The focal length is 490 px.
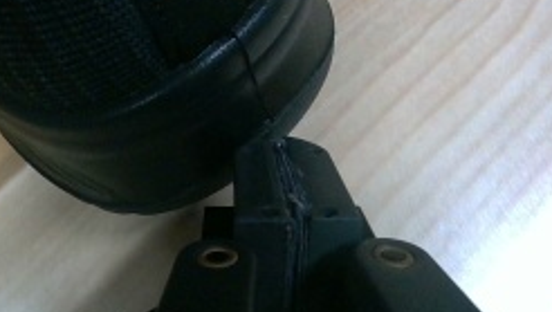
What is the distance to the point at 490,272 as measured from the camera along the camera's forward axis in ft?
0.419

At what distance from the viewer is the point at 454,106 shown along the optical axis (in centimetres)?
14.2

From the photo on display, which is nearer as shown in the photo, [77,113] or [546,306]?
[77,113]

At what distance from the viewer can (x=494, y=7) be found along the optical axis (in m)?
0.152

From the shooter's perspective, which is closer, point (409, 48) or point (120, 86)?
point (120, 86)

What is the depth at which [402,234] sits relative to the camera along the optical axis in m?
0.131

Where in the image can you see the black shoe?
(93, 39)

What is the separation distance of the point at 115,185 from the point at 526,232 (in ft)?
0.342

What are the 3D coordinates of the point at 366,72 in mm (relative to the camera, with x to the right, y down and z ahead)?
(26, -24, 145)

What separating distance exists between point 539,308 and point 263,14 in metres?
0.098

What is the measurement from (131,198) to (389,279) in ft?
0.223

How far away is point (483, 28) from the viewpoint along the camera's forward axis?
0.149 meters

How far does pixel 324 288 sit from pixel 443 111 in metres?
0.079

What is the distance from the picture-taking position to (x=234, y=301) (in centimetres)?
6.3

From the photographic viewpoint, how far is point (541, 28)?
0.149m

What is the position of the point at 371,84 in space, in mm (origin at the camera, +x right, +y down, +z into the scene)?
(27, -21, 144)

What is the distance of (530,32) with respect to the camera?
149mm

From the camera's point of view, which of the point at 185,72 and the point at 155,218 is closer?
the point at 185,72
